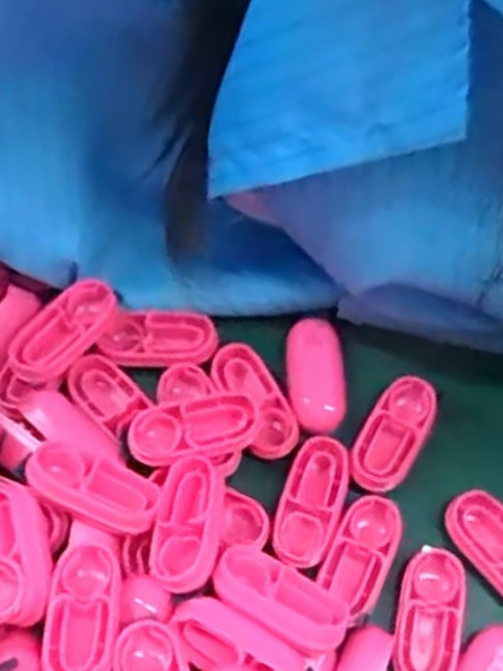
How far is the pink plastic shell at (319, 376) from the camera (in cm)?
25.0
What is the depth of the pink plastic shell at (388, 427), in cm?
24.3
